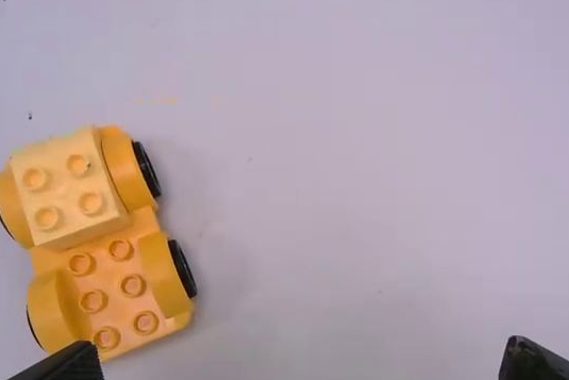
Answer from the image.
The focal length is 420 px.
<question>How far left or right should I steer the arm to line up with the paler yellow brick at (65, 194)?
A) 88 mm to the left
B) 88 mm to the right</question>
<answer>A</answer>
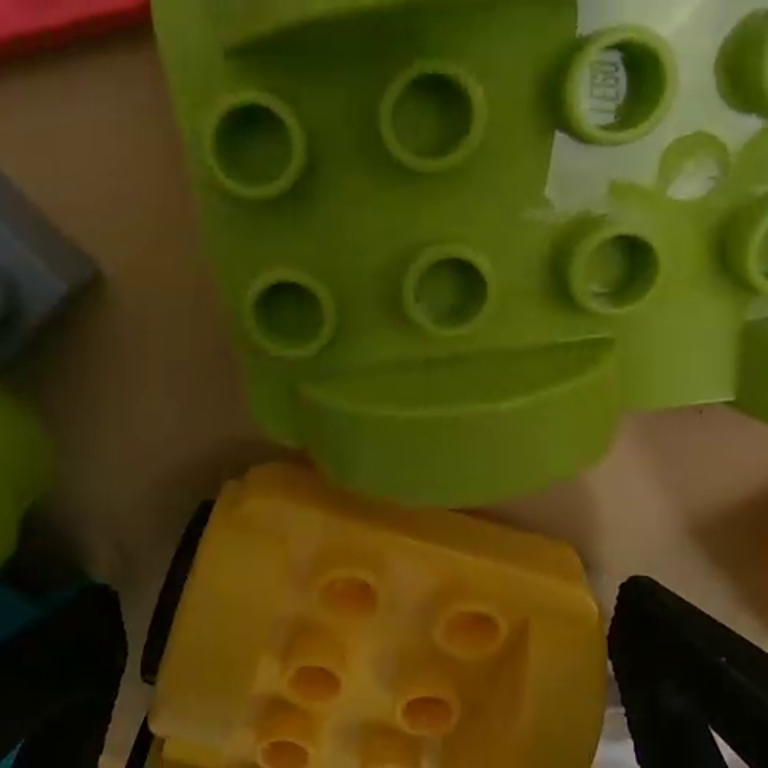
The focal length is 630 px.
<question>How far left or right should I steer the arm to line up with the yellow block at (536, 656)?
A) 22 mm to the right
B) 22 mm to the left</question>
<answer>A</answer>
